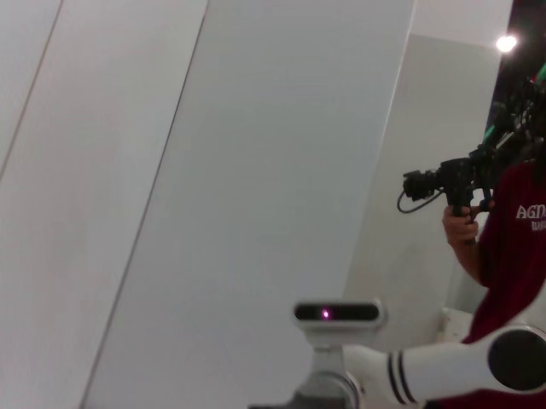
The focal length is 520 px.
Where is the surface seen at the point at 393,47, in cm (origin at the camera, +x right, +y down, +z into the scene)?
(23.6, -29.9, 97.8)

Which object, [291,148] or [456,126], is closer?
[291,148]

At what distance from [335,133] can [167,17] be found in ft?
1.155

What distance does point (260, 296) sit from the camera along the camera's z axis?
36.20 inches

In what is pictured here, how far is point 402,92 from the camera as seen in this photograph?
2093 mm

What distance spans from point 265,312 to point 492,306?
56.3cm

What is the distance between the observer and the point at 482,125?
2.016 meters

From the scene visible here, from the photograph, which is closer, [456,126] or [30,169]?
[30,169]

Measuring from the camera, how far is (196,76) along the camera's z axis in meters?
0.983

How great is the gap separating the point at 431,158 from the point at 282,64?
47.63 inches

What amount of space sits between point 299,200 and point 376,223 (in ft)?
3.700

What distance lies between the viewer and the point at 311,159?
0.950m

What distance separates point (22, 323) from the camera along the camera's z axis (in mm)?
690

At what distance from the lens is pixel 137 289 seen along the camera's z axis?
0.934m

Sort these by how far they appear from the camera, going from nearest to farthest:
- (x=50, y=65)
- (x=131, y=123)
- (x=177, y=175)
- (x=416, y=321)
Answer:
(x=50, y=65) < (x=131, y=123) < (x=177, y=175) < (x=416, y=321)

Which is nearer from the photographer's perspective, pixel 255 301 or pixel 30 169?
pixel 30 169

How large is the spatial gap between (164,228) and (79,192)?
0.232 metres

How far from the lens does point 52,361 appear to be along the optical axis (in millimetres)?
790

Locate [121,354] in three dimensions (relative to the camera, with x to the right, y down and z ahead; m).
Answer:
(-0.256, 0.262, 0.922)

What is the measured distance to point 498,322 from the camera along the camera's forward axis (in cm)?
113.6

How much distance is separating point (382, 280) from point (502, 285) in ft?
2.660

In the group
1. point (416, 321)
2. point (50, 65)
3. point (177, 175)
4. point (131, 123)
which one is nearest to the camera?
point (50, 65)

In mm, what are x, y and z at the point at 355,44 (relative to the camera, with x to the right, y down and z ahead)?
(165, -305, 981)
